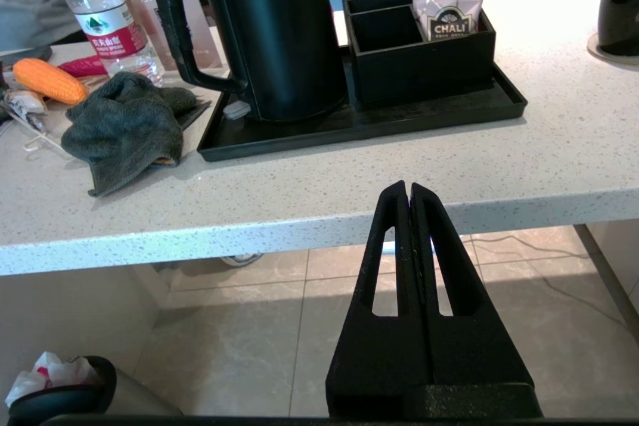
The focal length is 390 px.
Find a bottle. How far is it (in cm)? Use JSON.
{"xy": [115, 34], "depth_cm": 50.7}
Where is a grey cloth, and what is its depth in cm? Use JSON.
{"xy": [124, 136], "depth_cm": 44.8}
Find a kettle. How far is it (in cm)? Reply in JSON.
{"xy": [285, 79], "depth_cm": 42.8}
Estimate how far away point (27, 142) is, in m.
0.500
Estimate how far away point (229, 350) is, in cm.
123.4
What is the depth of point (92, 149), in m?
0.439
